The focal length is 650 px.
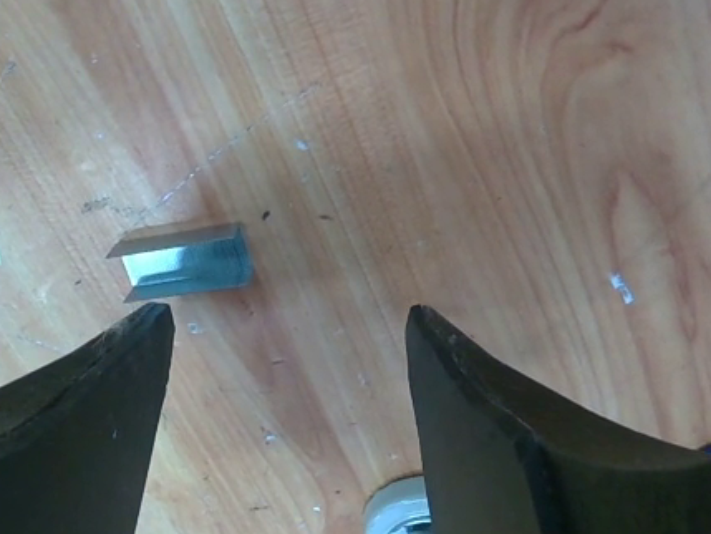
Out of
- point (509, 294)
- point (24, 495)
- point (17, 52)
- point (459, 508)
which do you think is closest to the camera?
point (24, 495)

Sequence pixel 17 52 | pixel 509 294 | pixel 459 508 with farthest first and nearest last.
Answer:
pixel 509 294 > pixel 17 52 > pixel 459 508

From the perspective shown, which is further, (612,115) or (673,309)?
(673,309)

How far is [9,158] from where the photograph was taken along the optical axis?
0.466 ft

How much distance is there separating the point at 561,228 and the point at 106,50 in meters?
0.105

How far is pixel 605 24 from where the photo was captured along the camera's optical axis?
12.5 centimetres

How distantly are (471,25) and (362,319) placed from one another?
0.237ft

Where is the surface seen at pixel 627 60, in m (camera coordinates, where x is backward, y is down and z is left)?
(-0.128, -0.041, -0.053)

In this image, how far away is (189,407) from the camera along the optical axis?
0.576 feet

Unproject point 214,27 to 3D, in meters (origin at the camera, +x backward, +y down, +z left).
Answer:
(-0.127, -0.049, 0.029)

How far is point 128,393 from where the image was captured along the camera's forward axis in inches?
4.54

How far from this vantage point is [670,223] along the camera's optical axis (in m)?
0.145

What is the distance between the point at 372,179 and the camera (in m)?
0.142

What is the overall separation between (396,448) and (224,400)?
4.9 cm

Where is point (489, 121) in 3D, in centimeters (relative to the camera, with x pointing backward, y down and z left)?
(-13.5, -3.0, -2.8)

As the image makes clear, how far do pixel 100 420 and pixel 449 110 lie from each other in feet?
0.292

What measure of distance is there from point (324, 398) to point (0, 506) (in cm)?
10.9

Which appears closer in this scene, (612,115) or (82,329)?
(612,115)

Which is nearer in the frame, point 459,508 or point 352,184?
point 459,508

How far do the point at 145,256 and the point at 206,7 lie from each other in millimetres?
58

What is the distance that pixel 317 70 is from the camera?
0.429 ft

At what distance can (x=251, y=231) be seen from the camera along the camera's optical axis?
149 millimetres

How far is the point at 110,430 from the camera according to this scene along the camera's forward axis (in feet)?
0.344
